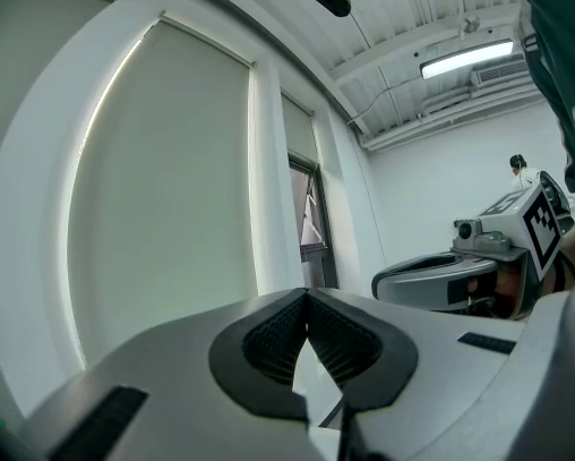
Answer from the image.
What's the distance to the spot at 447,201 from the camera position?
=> 1.82 m.
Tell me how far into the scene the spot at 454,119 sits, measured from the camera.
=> 1.46 m.
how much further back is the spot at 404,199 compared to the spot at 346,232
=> 0.80 m.
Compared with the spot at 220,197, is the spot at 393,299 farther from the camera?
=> No.
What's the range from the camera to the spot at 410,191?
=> 2.13 m.
